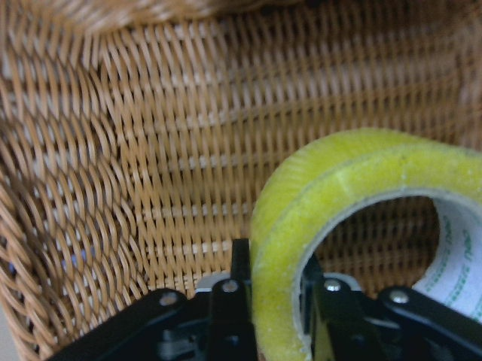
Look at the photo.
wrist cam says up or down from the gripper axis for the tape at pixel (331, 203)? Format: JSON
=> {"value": "up"}
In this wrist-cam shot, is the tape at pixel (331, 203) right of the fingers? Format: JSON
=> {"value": true}
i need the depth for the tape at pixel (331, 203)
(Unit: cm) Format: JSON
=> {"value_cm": 11.1}
